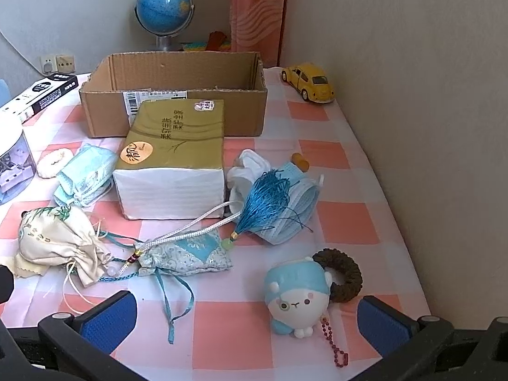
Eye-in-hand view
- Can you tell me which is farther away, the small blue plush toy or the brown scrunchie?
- The brown scrunchie.
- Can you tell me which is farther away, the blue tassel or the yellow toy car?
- The yellow toy car.
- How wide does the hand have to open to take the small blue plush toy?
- 4.5 centimeters.
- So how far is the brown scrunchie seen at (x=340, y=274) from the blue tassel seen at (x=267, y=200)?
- 8.7 centimeters.
